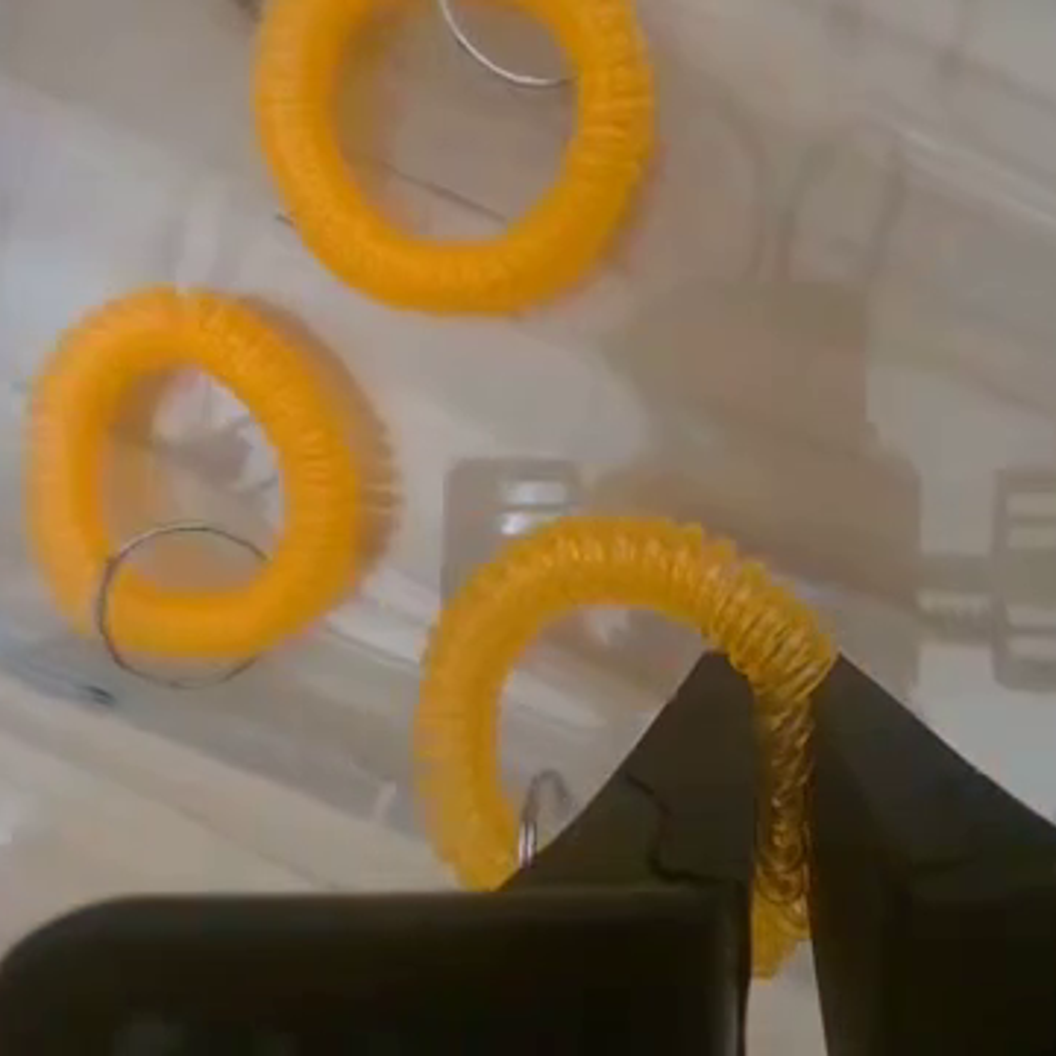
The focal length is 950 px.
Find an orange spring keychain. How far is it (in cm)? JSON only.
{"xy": [159, 332], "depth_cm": 13.5}
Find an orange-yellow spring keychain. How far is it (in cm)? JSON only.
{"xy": [649, 561], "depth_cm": 10.9}
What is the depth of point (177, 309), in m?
0.14
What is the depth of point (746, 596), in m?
0.10
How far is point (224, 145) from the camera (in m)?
0.14
